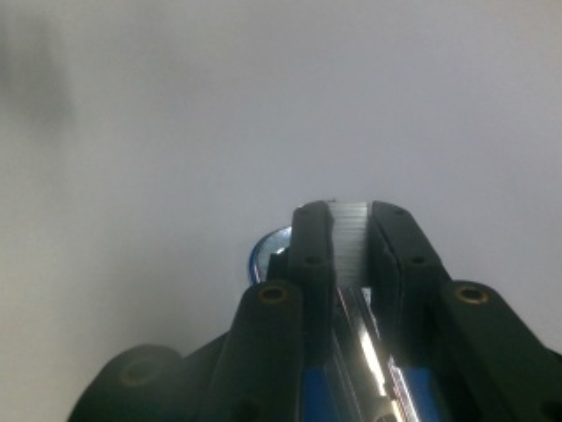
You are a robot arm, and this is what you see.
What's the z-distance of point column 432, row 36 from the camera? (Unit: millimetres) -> Point column 432, row 36 sits about 221 millimetres away.
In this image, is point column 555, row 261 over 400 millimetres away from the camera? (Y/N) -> N
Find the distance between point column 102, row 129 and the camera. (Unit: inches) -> Somewhere near 7.8 inches.
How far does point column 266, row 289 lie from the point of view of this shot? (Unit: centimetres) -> Depth: 7.3 centimetres.
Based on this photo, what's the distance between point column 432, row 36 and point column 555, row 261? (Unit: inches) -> I'd say 5.7 inches.
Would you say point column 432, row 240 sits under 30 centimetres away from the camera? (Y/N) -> Y
